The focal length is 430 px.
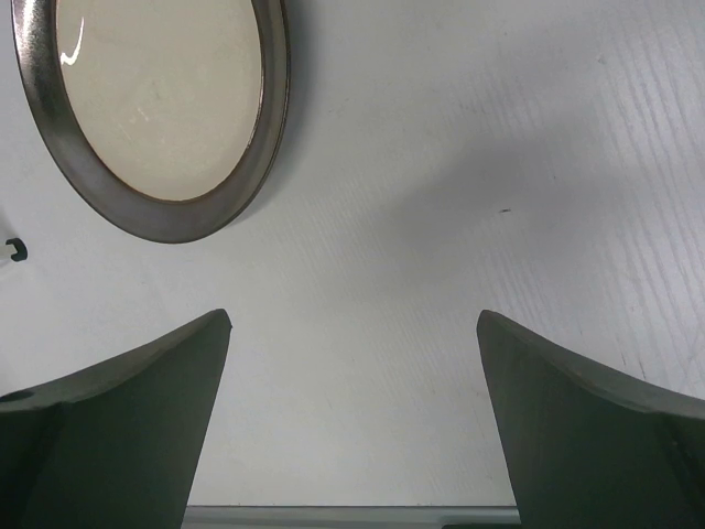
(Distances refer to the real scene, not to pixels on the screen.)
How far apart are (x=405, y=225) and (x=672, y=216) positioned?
0.12m

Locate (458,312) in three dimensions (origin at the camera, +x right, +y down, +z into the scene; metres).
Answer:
(0.060, 0.024, 0.247)

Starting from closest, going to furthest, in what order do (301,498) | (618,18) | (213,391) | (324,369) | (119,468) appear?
1. (119,468)
2. (213,391)
3. (618,18)
4. (324,369)
5. (301,498)

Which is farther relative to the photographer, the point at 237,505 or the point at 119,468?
the point at 237,505

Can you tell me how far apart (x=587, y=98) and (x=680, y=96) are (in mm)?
34

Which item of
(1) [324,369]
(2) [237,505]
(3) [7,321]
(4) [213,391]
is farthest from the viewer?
(3) [7,321]

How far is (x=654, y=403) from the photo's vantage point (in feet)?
0.23

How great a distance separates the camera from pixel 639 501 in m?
0.07

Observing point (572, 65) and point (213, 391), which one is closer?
point (213, 391)

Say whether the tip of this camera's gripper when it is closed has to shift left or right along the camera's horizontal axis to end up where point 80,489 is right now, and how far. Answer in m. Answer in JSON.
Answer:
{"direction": "left", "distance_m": 0.044}

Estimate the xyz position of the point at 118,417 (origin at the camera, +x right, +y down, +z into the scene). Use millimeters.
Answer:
(-45, 28, 82)

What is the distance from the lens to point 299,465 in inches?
13.70

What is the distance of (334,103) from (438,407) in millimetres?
195

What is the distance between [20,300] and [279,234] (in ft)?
1.19

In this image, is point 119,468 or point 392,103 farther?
point 392,103

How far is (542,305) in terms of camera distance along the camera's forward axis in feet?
0.74

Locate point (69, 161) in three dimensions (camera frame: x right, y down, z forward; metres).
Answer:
(-0.204, -0.078, 0.306)

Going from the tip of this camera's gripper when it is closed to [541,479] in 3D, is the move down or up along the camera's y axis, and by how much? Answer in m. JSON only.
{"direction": "down", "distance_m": 0.031}

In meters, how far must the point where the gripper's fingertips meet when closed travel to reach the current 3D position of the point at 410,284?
0.11

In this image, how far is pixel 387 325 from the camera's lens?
0.27 metres

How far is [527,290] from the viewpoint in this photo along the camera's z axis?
226 millimetres

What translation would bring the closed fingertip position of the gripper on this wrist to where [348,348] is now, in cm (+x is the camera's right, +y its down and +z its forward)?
(-0.2, 3.5, 14.0)

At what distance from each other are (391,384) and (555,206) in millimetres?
149

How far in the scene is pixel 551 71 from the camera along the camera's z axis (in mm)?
191

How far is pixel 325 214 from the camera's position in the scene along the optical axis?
0.868 ft

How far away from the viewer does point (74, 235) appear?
384 mm

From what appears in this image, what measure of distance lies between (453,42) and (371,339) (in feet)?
0.57
